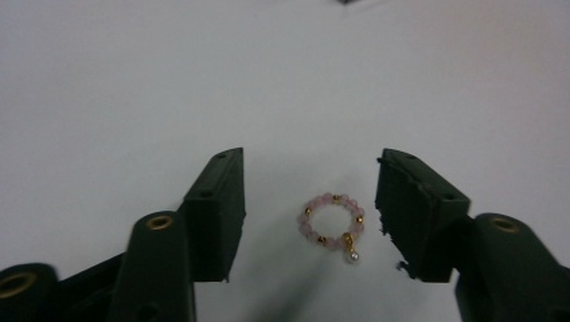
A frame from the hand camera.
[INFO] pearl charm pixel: (x=331, y=220)
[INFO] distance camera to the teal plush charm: Not in the image
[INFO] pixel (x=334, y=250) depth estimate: 119 millimetres
